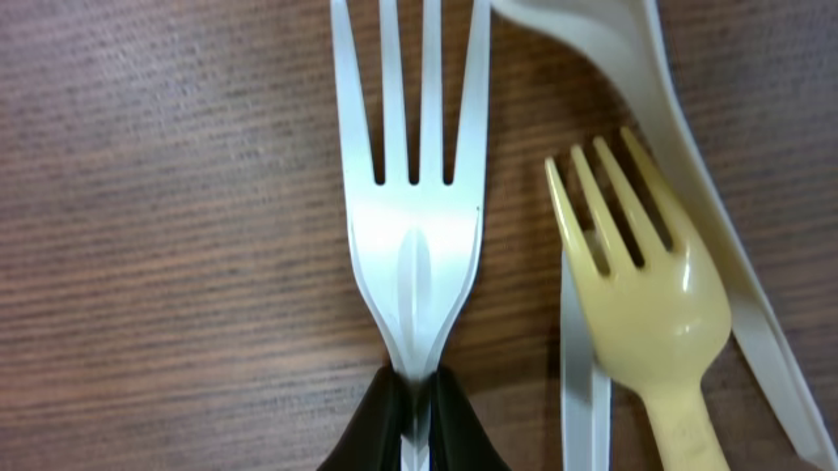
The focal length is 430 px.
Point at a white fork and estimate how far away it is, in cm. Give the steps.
Pixel: (414, 223)
Opposite edges: (345, 194), (483, 194)
Apparent size = 483 − 345 = 138 px
Real size ≈ 2.8 cm
Depth = focal length × real size / apparent size = 430 × 2.8 / 138 = 8.7 cm
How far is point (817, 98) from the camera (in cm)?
8.0
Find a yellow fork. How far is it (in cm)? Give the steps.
Pixel: (656, 308)
Opposite edges: (588, 324), (721, 285)
Apparent size = √((721 − 588)² + (324 − 285)²) = 139 px
Real size ≈ 2.7 cm
Depth = focal length × real size / apparent size = 430 × 2.7 / 139 = 8.4 cm
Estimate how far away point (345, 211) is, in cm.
9.0
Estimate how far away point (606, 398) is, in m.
0.100
